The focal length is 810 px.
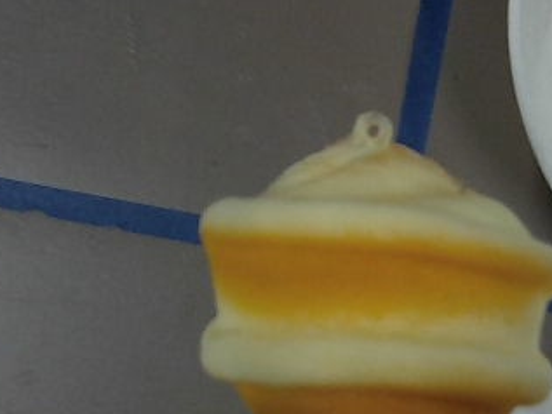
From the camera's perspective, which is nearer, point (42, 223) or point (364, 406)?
point (364, 406)

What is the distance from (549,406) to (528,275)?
0.163 meters

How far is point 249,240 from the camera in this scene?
0.120 metres

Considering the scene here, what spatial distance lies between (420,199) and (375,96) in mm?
138

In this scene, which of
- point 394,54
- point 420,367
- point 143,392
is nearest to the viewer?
point 420,367

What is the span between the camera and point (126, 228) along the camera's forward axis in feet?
0.881

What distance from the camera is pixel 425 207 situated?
120 millimetres

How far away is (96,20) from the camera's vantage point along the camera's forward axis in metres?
0.260

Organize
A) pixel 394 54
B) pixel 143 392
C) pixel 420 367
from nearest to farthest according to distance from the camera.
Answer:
pixel 420 367
pixel 394 54
pixel 143 392

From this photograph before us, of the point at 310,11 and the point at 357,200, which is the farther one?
the point at 310,11

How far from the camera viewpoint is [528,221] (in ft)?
0.847

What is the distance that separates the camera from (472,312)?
11.7cm

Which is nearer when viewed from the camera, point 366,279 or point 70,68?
point 366,279

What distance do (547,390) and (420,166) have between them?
40 millimetres

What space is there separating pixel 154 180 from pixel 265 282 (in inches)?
6.00

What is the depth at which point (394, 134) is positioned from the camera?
258 millimetres

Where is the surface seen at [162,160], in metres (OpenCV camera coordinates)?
(-0.037, -0.015, 0.265)

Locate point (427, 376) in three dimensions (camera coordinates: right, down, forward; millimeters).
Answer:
(21, 24, 113)

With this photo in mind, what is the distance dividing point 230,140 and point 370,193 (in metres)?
0.144

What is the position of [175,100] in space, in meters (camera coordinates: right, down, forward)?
(-0.033, -0.035, 0.262)

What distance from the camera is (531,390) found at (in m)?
0.119

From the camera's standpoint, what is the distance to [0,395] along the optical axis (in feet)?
0.916

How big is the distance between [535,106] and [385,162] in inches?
4.94
